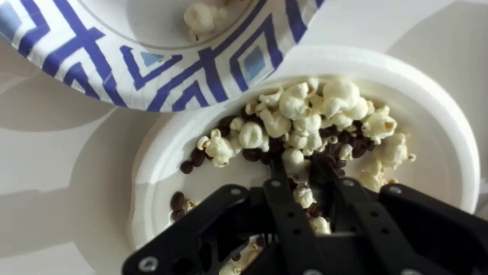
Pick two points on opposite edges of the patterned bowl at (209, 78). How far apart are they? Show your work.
Real span: about 10.9 cm
Opposite edges: (22, 56), (285, 56)
Span in pixels = 285 - 22 = 263 px
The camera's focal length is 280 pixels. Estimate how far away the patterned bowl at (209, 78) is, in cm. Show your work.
Depth = focal length * real span / span in pixels = 280 * 10.9 / 263 = 11.6 cm
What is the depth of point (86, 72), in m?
0.120
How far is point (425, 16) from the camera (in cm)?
14.7
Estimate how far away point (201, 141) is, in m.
0.156
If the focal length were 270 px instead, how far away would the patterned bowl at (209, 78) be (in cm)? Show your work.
Depth = focal length * real span / span in pixels = 270 * 10.9 / 263 = 11.2 cm
